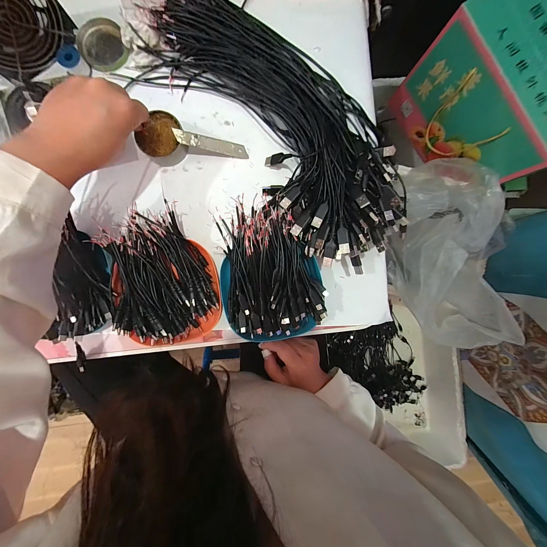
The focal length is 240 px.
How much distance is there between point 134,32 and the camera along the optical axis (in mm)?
324

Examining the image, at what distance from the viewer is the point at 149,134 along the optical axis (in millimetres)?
329

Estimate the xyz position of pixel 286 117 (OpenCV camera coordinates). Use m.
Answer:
(0.018, -0.218, 0.334)

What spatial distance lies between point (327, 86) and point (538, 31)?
0.417 metres

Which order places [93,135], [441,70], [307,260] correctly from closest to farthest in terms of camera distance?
[93,135]
[307,260]
[441,70]

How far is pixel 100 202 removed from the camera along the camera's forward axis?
0.347 metres

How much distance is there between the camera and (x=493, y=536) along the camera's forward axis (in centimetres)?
19.2

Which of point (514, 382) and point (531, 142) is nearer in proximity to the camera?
point (531, 142)

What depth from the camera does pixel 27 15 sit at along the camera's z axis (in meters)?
0.290

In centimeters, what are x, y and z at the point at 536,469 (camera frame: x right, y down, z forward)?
(56.9, 42.3, 51.5)

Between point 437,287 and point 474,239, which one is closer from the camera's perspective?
point 474,239

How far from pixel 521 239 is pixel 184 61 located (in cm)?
74.1

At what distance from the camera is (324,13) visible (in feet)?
1.155

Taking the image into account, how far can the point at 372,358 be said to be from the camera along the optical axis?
0.826 metres

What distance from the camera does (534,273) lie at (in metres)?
0.524

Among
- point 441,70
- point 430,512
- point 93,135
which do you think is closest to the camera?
point 430,512

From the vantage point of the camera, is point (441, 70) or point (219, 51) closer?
point (219, 51)

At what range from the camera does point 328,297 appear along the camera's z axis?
0.370 m

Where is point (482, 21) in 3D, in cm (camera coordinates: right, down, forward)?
(36.9, -44.6, 42.2)

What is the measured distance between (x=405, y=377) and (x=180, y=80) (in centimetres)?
104.8

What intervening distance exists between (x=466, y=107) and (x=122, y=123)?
24.93 inches

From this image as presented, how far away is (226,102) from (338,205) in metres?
0.229

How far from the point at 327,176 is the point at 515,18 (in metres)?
0.475
